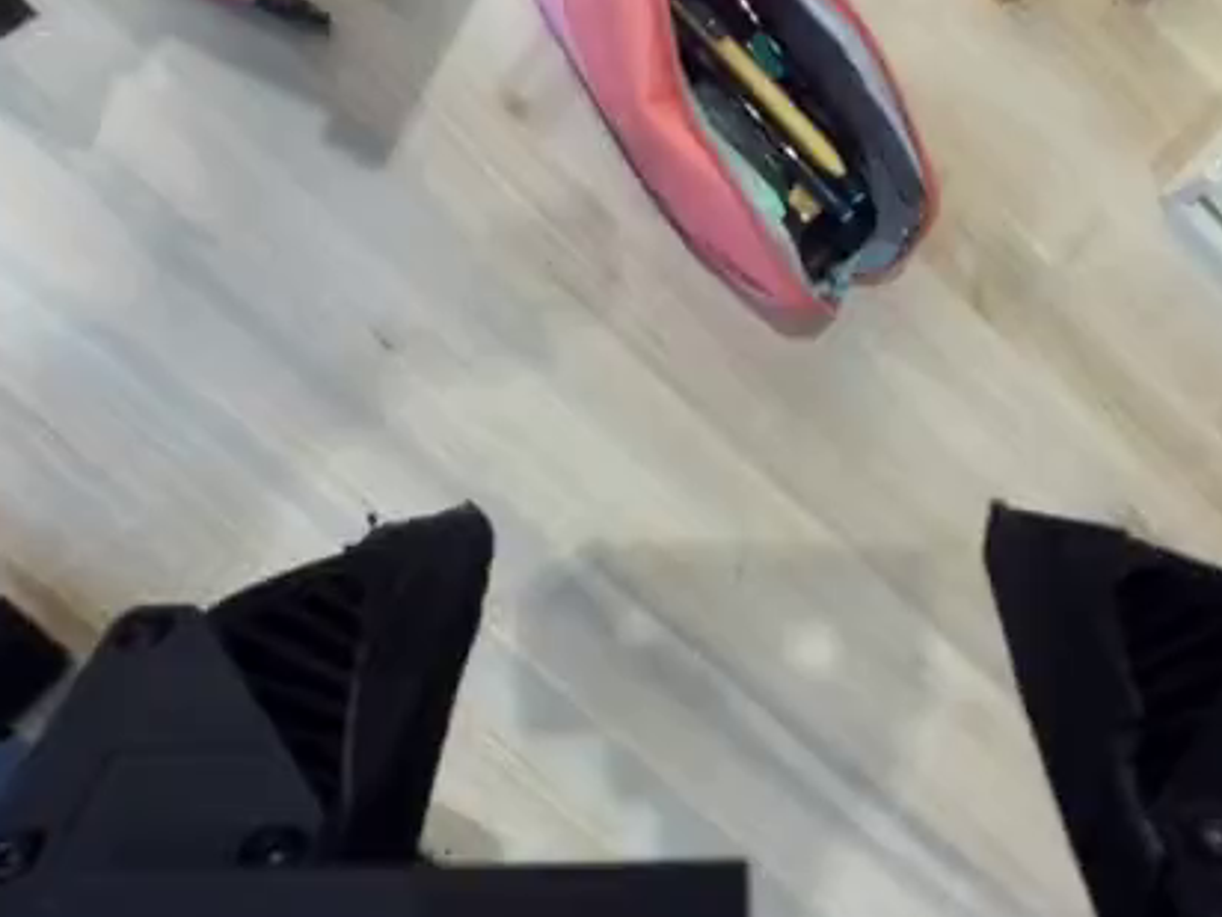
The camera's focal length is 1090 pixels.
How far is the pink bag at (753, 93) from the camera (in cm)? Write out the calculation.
Real span ≈ 12.0 cm
Edges: (634, 167), (862, 27)
Span in pixels = √((862 - 634)² + (167 - 27)²) = 268 px
Depth = focal length · real span / span in pixels = 1090 · 12.0 / 268 = 48.8 cm
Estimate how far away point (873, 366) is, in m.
0.55
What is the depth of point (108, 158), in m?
0.50
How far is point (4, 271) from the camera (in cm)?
48.9
